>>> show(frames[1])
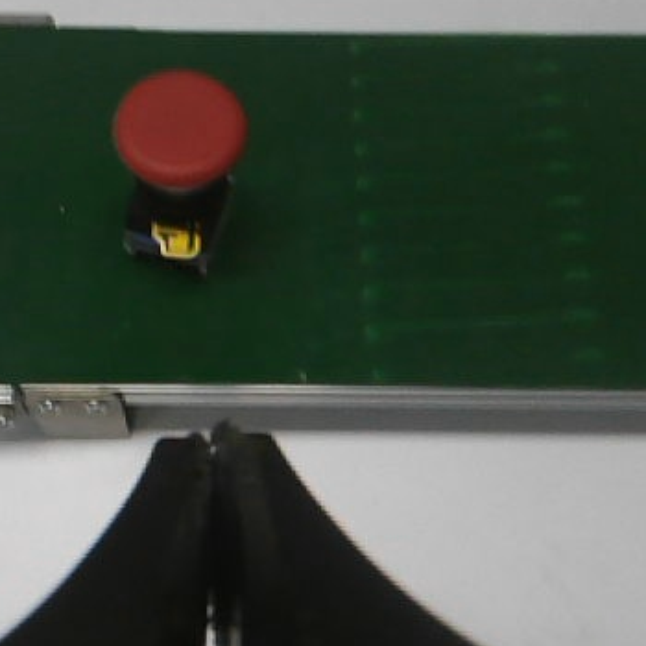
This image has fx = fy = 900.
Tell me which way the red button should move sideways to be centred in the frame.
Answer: right
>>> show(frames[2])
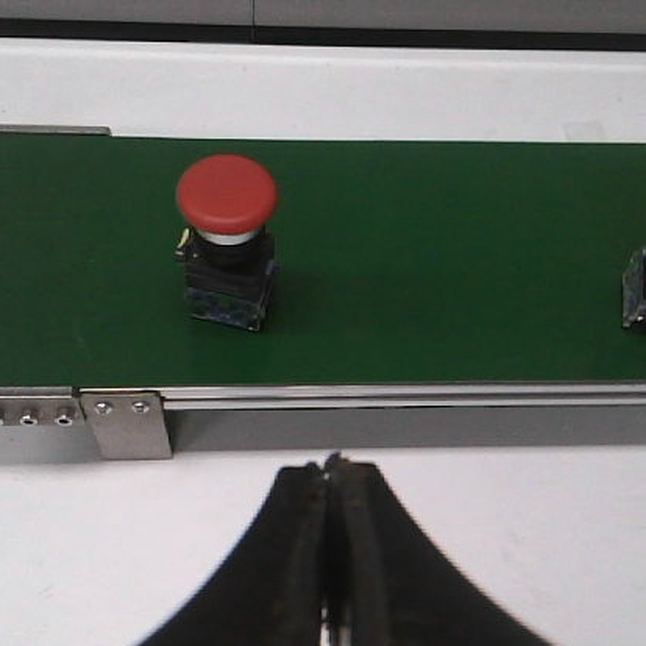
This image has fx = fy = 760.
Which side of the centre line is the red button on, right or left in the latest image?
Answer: left
